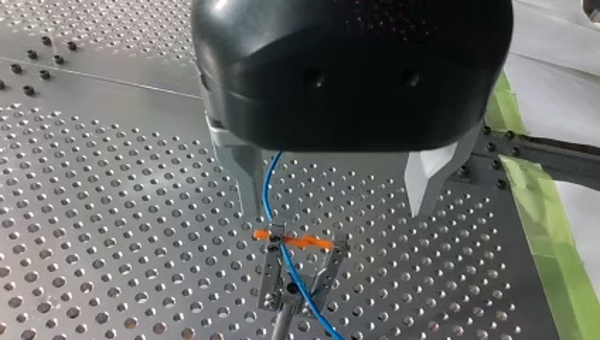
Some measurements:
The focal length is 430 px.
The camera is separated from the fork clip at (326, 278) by 19 centimetres.
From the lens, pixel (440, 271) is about 37 centimetres away.
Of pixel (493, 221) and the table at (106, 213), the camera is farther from pixel (493, 221).
